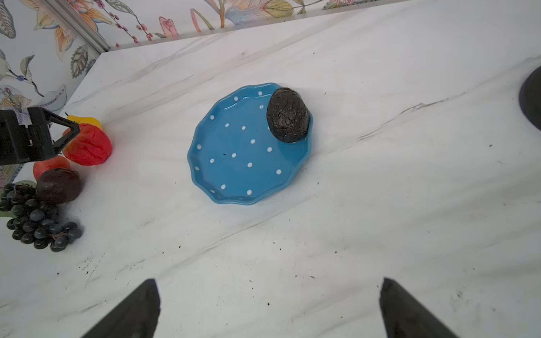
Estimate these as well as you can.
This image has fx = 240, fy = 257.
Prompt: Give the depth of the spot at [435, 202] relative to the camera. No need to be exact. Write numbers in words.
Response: Twenty-six centimetres

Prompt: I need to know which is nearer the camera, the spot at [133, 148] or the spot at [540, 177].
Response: The spot at [540, 177]

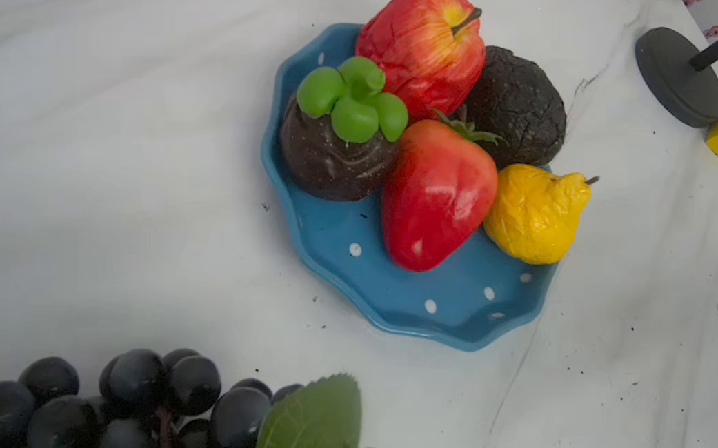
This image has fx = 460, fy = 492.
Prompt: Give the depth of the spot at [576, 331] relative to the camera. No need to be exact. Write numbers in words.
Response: Thirty centimetres

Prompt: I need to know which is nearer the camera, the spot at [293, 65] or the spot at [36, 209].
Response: The spot at [36, 209]

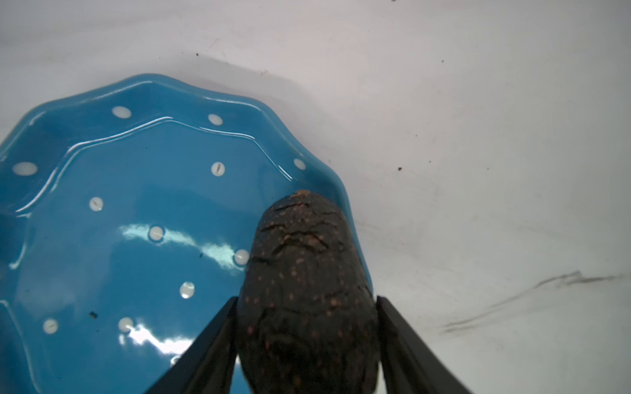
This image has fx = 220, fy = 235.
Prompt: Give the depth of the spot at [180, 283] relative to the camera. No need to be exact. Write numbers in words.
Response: Eleven centimetres

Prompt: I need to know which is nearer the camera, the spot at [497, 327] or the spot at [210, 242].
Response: The spot at [210, 242]

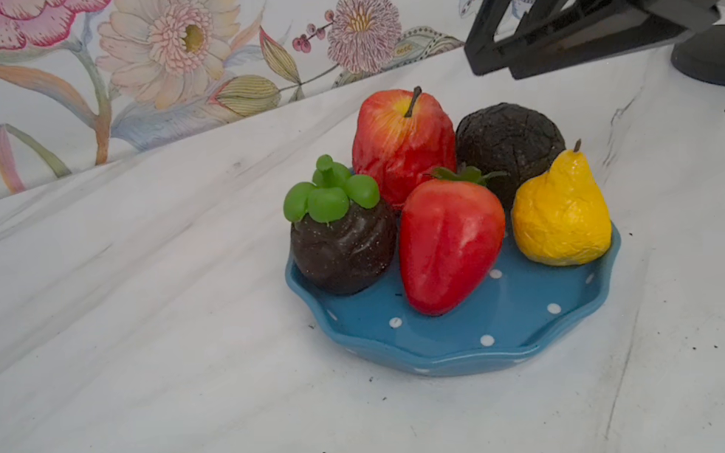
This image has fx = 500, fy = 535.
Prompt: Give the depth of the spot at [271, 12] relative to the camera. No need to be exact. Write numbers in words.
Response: Fifty-two centimetres

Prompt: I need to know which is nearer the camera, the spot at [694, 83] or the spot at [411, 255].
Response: The spot at [411, 255]

